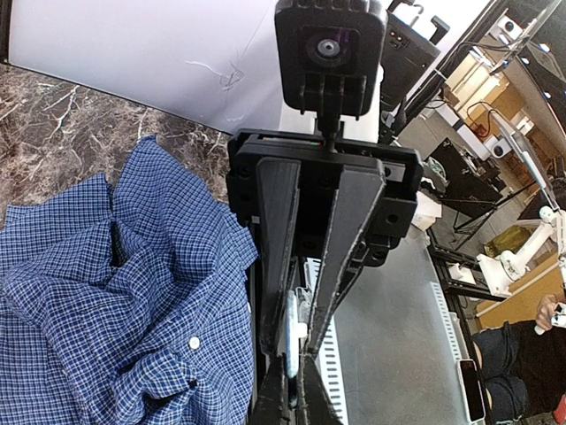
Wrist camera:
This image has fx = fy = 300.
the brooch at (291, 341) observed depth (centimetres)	8.6
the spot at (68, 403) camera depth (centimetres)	22.2
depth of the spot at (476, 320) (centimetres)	209.3
